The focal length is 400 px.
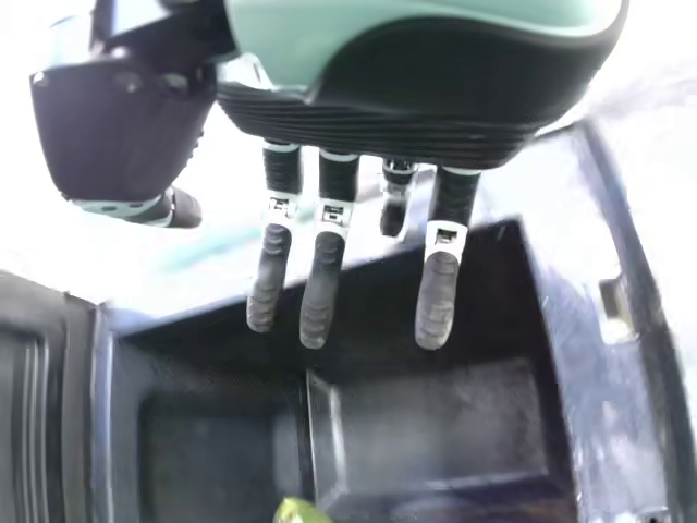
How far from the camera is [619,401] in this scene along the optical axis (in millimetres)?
103

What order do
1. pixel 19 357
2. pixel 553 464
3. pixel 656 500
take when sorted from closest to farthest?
pixel 656 500 → pixel 19 357 → pixel 553 464

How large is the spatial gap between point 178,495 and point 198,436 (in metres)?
0.056

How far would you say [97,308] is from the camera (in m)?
0.280

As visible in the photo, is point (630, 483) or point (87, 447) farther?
point (87, 447)

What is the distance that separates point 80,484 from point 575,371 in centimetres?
31.6

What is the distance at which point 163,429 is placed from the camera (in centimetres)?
27.6

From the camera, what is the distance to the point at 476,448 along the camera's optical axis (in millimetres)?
358

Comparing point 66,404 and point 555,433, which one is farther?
point 555,433

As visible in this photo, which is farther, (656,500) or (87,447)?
(87,447)

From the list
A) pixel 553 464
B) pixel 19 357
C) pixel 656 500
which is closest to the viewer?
pixel 656 500

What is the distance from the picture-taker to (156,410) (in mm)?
280

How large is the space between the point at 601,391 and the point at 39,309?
345 millimetres

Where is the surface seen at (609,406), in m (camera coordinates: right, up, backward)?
(0.078, -0.054, -0.104)

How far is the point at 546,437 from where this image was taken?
333 millimetres

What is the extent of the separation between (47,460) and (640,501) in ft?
1.081

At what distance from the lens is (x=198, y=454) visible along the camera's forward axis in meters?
0.288

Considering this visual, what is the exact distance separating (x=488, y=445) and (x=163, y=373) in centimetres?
31.5

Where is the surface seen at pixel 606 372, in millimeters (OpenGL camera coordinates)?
(79, -44, -109)

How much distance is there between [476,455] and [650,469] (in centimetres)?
30.7

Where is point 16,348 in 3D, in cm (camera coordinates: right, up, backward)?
(-24.5, -7.9, -20.6)

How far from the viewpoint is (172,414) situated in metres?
0.288

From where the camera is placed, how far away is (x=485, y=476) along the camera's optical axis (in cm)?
34.3
